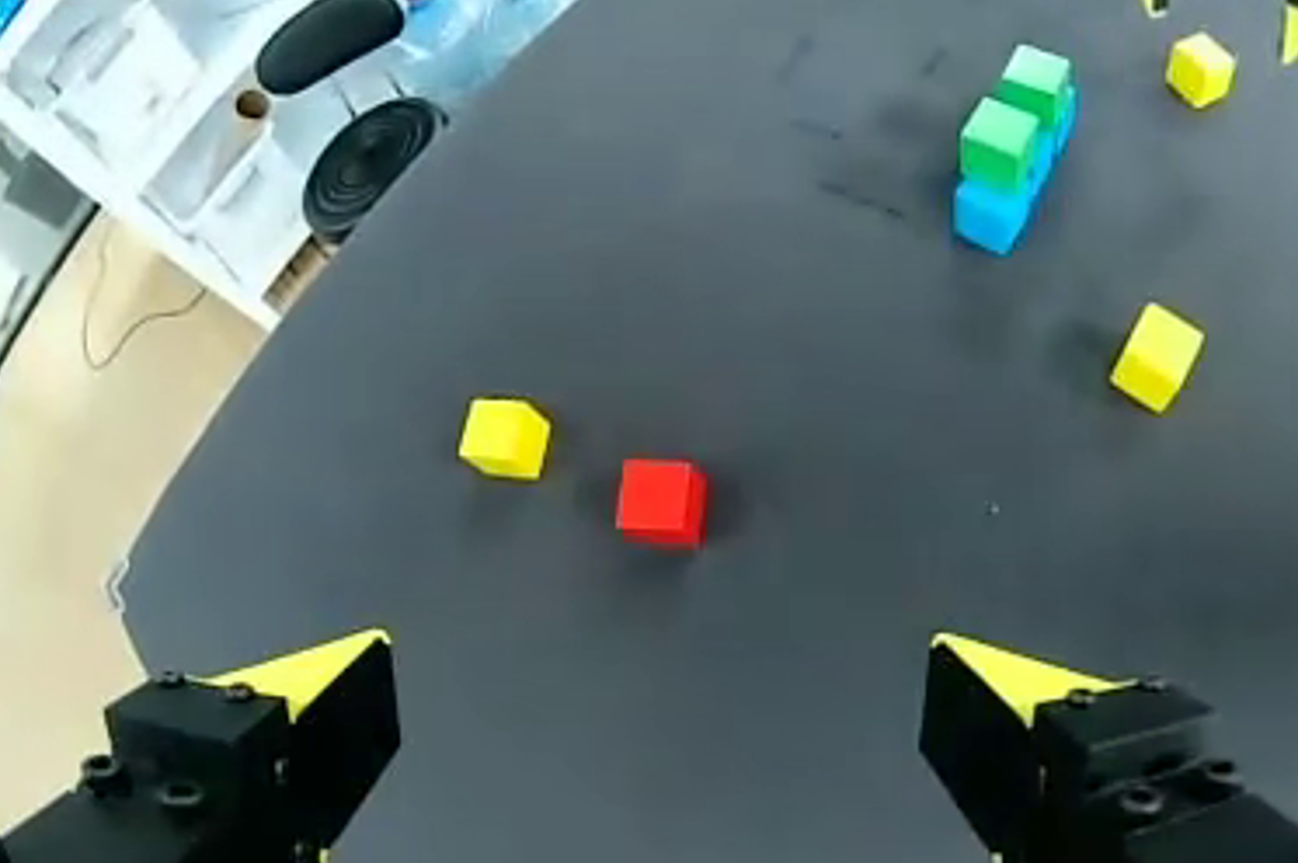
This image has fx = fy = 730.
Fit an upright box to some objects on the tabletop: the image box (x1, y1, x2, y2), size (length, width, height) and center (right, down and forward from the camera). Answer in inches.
- yellow cube: [1110, 303, 1204, 414], [1.4, 1.3, 1.2], [8.8, -1.0, 10.6] in
- red cube: [616, 459, 706, 546], [1.3, 1.3, 1.2], [0.3, 1.3, 12.6] in
- blue cube: [953, 181, 1034, 258], [1.4, 0.9, 1.2], [6.6, -3.8, 12.5] in
- yellow cube: [459, 400, 550, 480], [1.4, 1.2, 1.2], [-2.7, 0.3, 14.1] in

